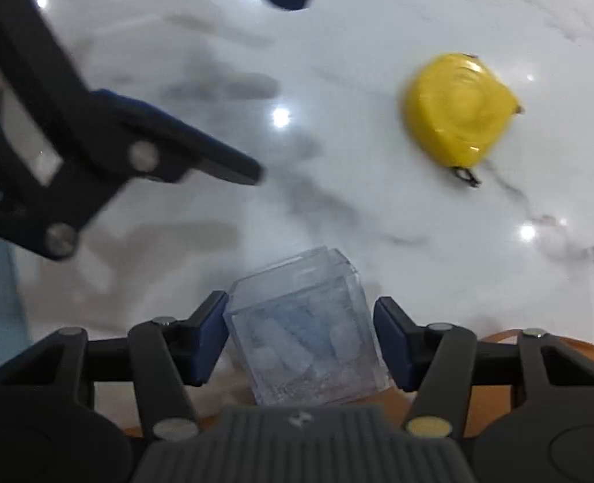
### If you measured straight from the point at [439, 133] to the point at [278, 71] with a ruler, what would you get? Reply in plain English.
The distance of the point at [439, 133] from the point at [278, 71] is about 0.083 m.

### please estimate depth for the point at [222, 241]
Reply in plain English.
The range from the camera to the point at [222, 241] is 0.193 m.

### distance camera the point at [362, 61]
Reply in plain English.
The scene depth at the point at [362, 61] is 0.203 m.

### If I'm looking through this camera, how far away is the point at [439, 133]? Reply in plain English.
From the viewpoint of this photo, the point at [439, 133] is 0.187 m away.

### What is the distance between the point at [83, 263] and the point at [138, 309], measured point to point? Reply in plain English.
The actual distance between the point at [83, 263] and the point at [138, 309] is close to 0.034 m.

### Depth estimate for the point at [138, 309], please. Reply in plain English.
The scene depth at the point at [138, 309] is 0.187 m.

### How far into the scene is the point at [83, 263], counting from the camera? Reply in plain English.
The point at [83, 263] appears at a camera distance of 0.183 m.

